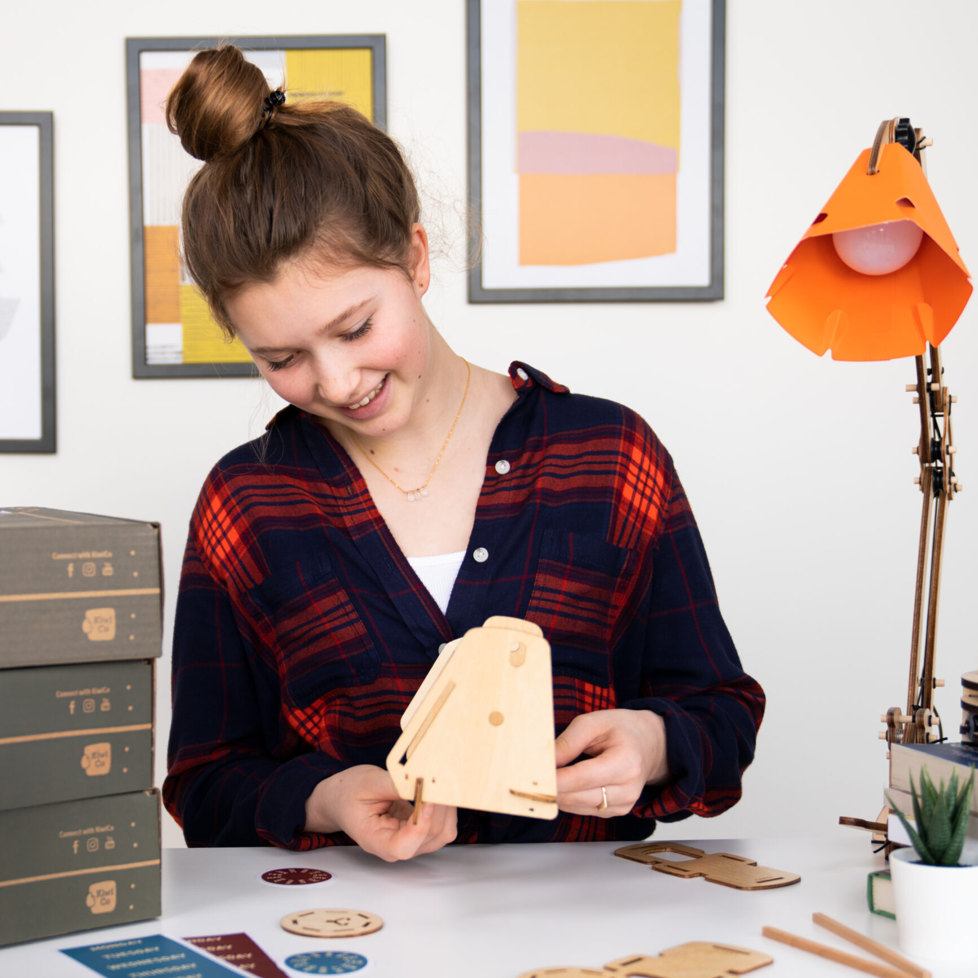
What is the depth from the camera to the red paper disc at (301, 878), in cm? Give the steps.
Opposite edges: (261, 876), (332, 876)
Real size across the view ≈ 6.5 cm
Apparent size = 332 - 261 = 71 px
Focal length ≈ 1080 px
Depth = focal length · real size / apparent size = 1080 · 6.5 / 71 = 98.9 cm
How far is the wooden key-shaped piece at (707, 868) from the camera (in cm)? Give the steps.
Opposite edges: (622, 846), (794, 884)
Real size across the view ≈ 15.9 cm
Apparent size = √((794 - 622)² + (884 - 846)²) = 176 px
Depth = focal length · real size / apparent size = 1080 · 15.9 / 176 = 97.6 cm
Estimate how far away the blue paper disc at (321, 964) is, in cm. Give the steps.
Opposite edges: (285, 963), (367, 963)
Real size across the view ≈ 5.9 cm
Apparent size = 367 - 285 = 82 px
Depth = focal length · real size / apparent size = 1080 · 5.9 / 82 = 77.7 cm
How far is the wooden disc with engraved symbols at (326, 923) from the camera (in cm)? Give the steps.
Opposite edges: (280, 923), (384, 923)
Real size across the view ≈ 8.2 cm
Apparent size = 384 - 280 = 104 px
Depth = focal length · real size / apparent size = 1080 · 8.2 / 104 = 85.2 cm
